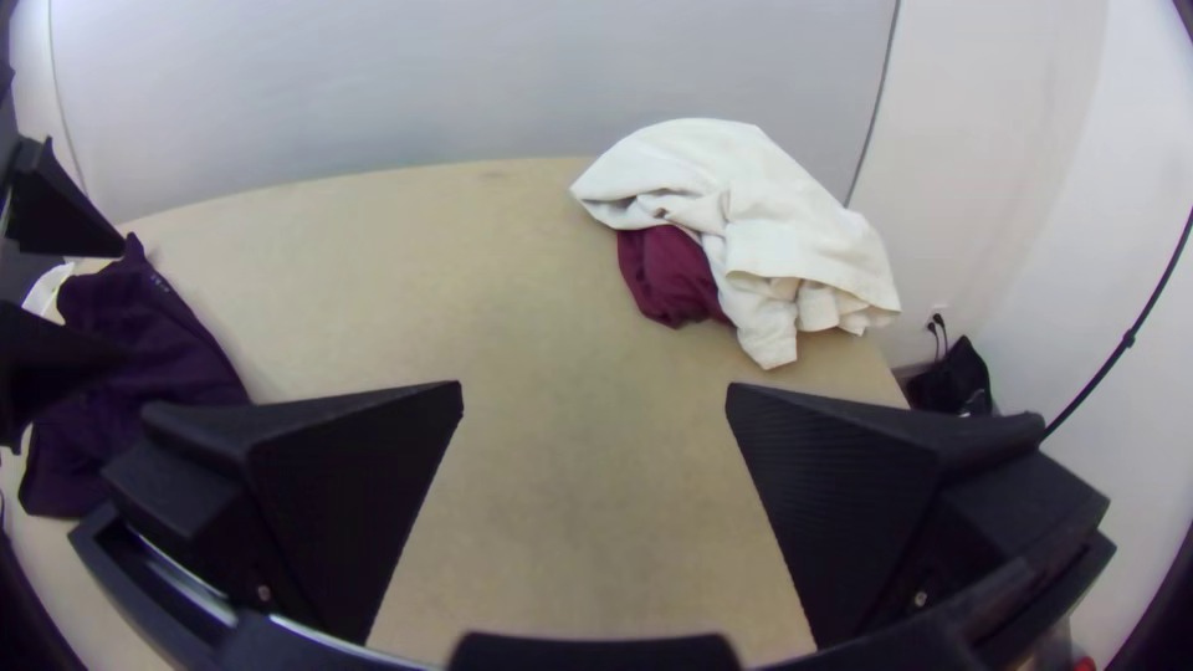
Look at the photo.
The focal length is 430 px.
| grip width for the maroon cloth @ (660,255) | 5.9 centimetres |
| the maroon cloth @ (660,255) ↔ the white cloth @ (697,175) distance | 7.1 centimetres |
